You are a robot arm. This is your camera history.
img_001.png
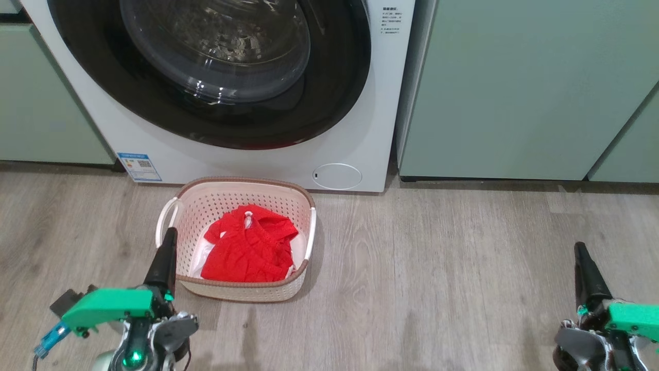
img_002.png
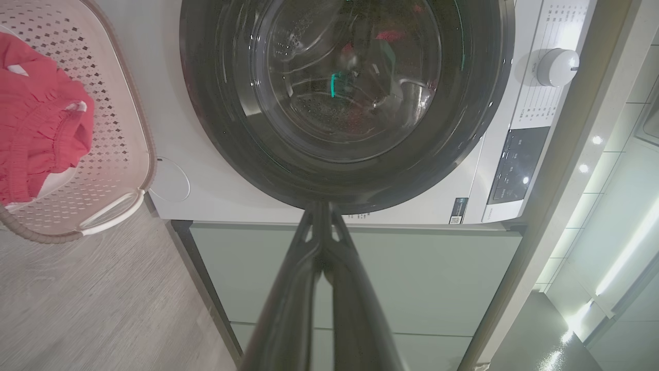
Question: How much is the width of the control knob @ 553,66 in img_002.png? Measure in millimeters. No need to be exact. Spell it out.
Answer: Fifty-nine millimetres.

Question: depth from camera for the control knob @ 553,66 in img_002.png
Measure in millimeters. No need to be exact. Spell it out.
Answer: Three hundred seventy-five millimetres.

